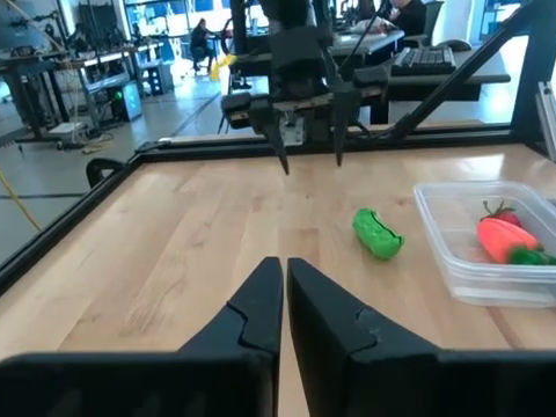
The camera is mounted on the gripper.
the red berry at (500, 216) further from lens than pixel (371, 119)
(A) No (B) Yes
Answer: (A) No
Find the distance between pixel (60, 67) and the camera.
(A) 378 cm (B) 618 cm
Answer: (A) 378 cm
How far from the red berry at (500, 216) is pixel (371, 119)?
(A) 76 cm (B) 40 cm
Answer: (A) 76 cm
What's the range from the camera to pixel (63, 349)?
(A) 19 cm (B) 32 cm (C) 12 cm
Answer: (B) 32 cm
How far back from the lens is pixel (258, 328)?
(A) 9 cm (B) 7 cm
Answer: (B) 7 cm
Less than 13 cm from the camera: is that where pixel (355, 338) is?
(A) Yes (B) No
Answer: (A) Yes
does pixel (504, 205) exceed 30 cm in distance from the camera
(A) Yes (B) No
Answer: (A) Yes
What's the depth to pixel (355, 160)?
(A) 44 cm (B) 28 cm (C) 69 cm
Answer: (C) 69 cm
